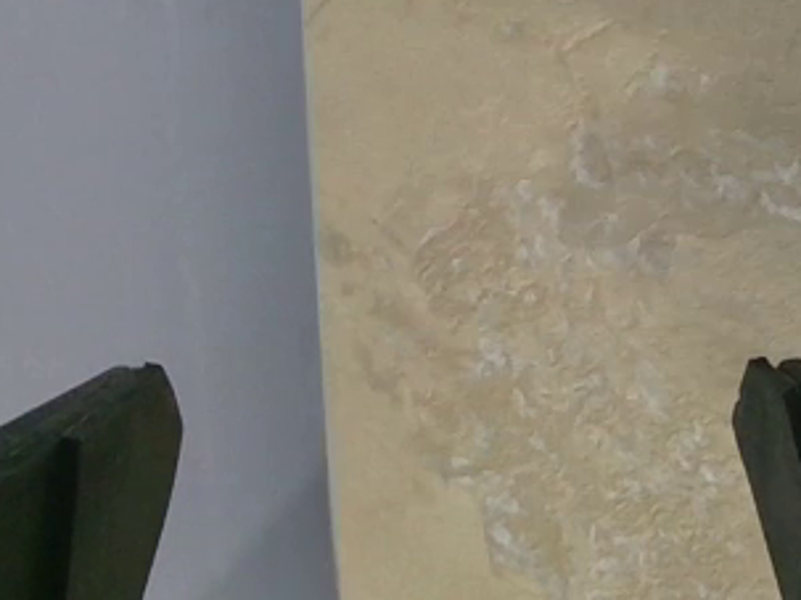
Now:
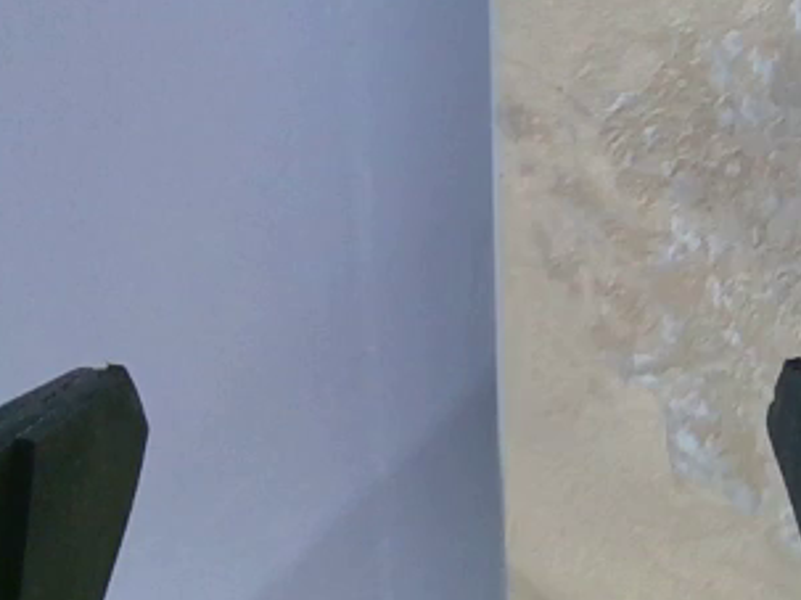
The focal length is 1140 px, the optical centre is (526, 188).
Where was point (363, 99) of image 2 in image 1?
[189, 220]
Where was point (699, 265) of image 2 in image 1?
[504, 380]
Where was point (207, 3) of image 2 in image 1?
[34, 144]
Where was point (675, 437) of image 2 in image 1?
[492, 532]
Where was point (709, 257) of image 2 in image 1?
[513, 373]
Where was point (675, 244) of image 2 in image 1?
[483, 361]
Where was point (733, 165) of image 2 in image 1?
[530, 294]
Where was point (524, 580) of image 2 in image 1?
out of view
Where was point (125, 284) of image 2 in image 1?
out of view
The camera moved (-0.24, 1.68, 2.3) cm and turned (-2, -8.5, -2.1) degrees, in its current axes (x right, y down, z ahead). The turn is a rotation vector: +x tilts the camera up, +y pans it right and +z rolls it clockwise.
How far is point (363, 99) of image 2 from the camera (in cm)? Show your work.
Match in image 1: (189, 220)
Lens distortion: small
With the camera's turn undone = (189, 220) rotated by (2, 8.5, 2.1) degrees = (366, 171)
Shift in y = 171 − 99 = 72 px
Pixels from centre = 171 − 188 = -17 px
Depth = (focal length × move down − pixels from centre × move ahead) ÷ shift = (1140 × 1.68 − (-17) × 2.3) ÷ 72 = (1915.2 − (-39.1)) ÷ 72 = 1954.3 ÷ 72 = 27.1 cm
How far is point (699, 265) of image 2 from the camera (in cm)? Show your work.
Match in image 1: (504, 380)
Lens distortion: small
With the camera's turn undone = (504, 380) rotated by (2, 8.5, 2.1) degrees = (667, 343)
Shift in y = 343 − 265 = 78 px
Pixels from centre = 343 − 188 = 155 px
Depth = (focal length × move down − pixels from centre × move ahead) ÷ shift = (1140 × 1.68 − 155 × 2.3) ÷ 78 = (1915.2 − 356.5) ÷ 78 = 1558.7 ÷ 78 = 20.0 cm
